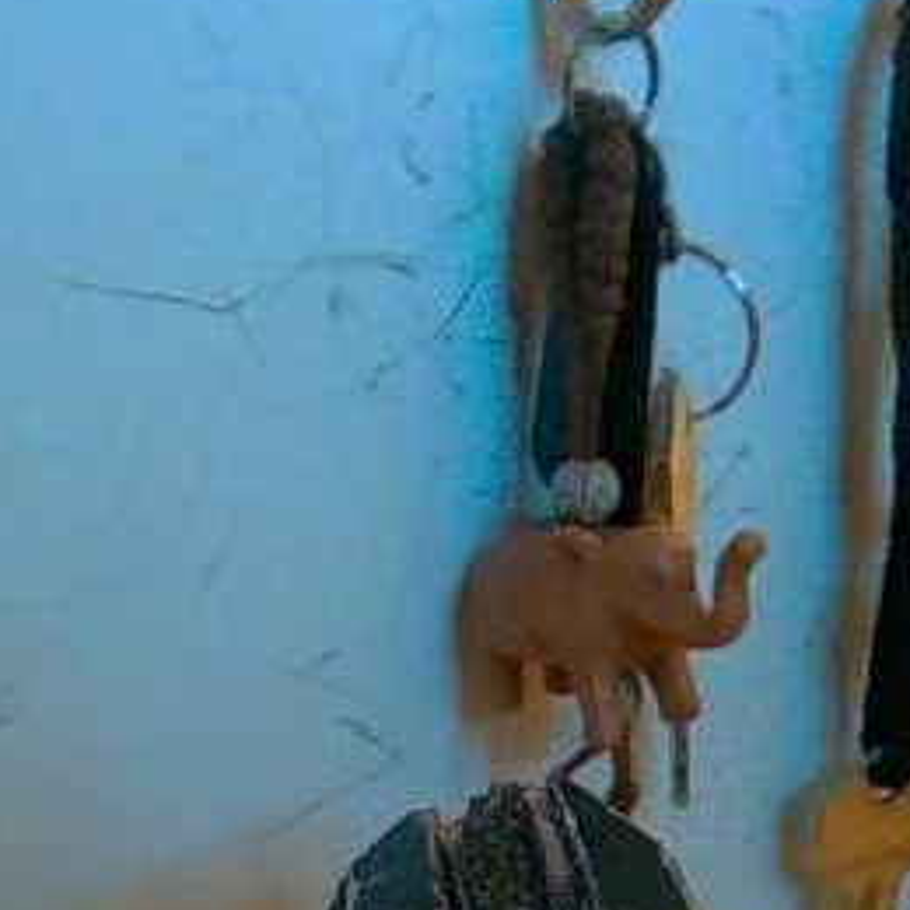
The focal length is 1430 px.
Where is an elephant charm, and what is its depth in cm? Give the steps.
Pixel: (596, 607)
Edge pixels: (458, 617), (689, 672)
Size in the image = sqrt((689 - 458)**2 + (672 - 617)**2) = 237 px
True size ~ 2.3 cm
Depth = focal length * true size / size in the image = 1430 * 2.3 / 237 = 13.9 cm
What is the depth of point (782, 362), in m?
0.15
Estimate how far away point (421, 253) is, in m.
0.13
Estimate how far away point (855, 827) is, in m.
0.18
